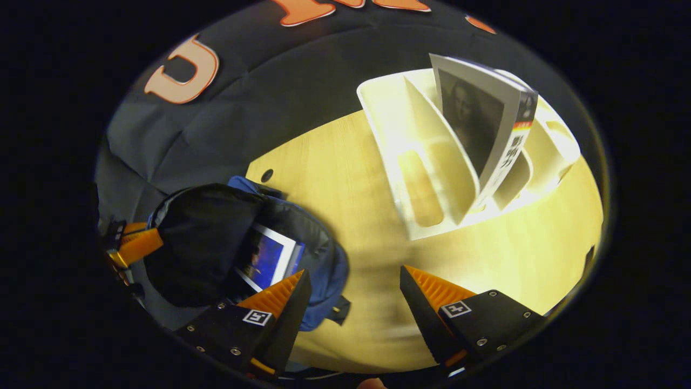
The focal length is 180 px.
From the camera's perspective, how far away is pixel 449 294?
0.081 metres

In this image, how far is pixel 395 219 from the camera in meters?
0.295

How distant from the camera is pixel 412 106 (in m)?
0.257

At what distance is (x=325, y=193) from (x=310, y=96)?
1.044ft

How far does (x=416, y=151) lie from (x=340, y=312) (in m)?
0.383

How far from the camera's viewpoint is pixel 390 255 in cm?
26.6

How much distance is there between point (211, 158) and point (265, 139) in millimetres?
259

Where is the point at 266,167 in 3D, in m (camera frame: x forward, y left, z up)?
(0.559, 0.282, 0.123)

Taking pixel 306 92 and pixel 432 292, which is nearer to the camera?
pixel 432 292

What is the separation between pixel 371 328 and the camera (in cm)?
20.4

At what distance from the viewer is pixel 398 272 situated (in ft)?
0.804

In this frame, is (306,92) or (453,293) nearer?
(453,293)

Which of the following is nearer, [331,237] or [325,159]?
[331,237]

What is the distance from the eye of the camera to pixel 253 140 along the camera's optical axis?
0.527m

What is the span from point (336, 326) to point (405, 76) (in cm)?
49.3

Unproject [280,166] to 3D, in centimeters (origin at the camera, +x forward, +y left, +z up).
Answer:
(52.6, 21.4, 11.7)

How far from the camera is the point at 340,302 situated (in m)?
0.251

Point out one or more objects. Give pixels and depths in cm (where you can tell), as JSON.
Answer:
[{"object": "schoolbag", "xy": [324, 270], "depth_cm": 26.4}, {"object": "bookshelf", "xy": [426, 178], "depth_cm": 30.1}, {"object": "portrait book", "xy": [478, 124]}, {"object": "blue-covered book", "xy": [267, 256], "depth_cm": 30.2}]
